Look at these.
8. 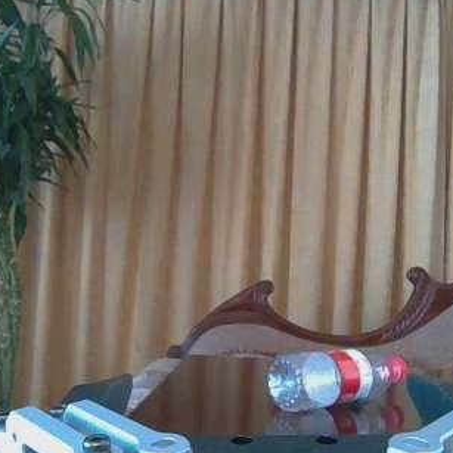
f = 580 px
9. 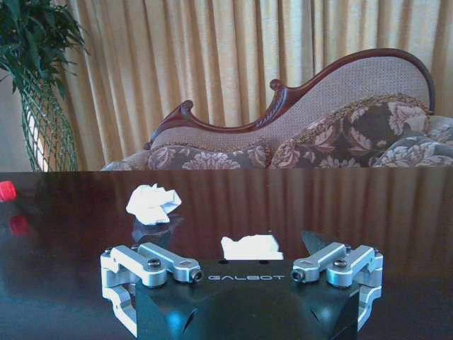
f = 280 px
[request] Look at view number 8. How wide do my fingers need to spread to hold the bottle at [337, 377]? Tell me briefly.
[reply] The bottle at [337, 377]: about 6.2 cm.
